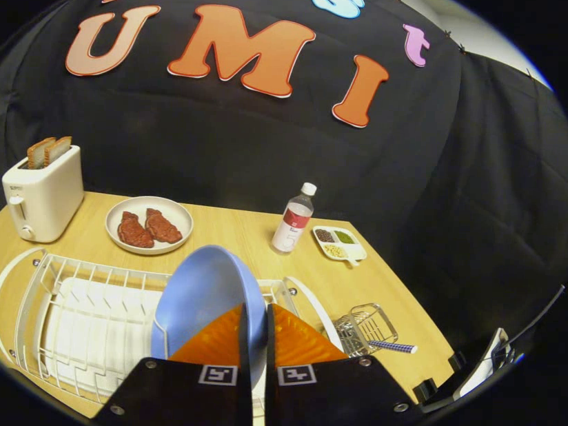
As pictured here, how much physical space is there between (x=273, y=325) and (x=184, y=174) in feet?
1.93

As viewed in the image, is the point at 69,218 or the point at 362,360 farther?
the point at 69,218

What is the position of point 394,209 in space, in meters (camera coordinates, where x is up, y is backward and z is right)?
(0.019, -0.881, 0.473)

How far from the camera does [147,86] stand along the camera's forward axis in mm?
410

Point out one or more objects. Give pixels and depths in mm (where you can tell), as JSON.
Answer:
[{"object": "white wire dish rack", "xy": [84, 315]}, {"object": "wooden table", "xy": [236, 229], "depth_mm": 537}, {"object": "round pale-blue plastic plate", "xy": [201, 294]}]

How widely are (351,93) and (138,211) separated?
0.70 m

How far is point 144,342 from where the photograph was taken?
0.666 ft

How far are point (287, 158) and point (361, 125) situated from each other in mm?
284

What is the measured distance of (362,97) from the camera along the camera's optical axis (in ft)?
1.97

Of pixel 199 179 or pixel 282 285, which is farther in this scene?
pixel 199 179

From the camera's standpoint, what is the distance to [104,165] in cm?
48.6

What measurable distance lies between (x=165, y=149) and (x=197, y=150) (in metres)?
0.09

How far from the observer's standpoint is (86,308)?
0.640 feet

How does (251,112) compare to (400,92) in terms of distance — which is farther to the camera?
(400,92)

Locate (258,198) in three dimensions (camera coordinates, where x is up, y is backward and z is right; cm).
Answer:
(5.4, -70.8, -8.1)

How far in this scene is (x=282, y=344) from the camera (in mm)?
89

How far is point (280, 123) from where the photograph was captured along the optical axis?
586 millimetres

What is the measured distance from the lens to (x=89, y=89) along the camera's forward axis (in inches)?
13.36
